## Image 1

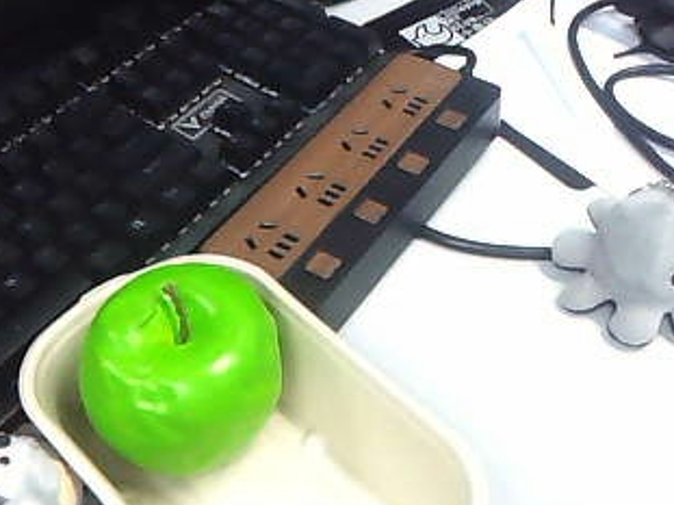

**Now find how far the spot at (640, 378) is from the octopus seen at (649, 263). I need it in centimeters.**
5.4 centimetres.

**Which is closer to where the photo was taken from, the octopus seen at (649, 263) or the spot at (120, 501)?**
The spot at (120, 501).

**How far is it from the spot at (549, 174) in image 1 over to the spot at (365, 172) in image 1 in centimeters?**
12.3 centimetres.

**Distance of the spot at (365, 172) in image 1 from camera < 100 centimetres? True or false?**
True.

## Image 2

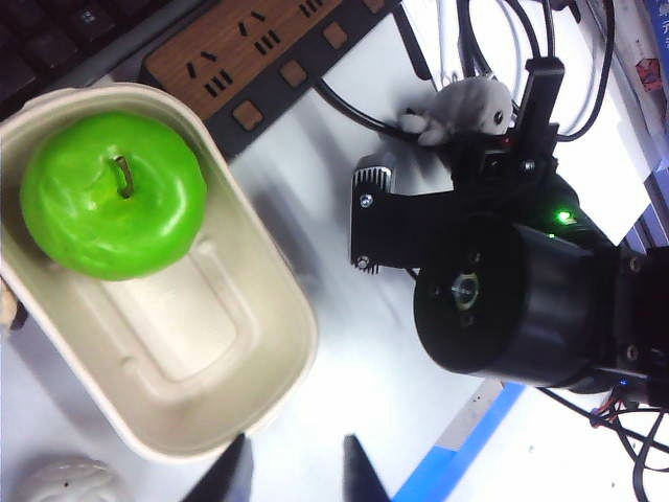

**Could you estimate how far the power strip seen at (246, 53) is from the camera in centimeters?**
28.2 centimetres.

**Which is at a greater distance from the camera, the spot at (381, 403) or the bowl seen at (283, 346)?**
The spot at (381, 403).

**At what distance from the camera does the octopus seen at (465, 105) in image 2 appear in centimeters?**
32.6 centimetres.

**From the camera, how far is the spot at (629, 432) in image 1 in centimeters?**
44.1 centimetres.

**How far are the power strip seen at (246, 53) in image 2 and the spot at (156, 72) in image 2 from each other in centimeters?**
5.4 centimetres.

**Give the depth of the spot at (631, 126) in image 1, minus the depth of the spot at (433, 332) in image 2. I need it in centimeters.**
38.8 centimetres.

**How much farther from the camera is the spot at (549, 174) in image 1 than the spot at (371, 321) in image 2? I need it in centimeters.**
20.9 centimetres.

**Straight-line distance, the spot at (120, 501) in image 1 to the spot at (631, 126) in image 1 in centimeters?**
37.8 centimetres.

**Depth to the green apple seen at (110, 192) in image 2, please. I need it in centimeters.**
21.0 centimetres.

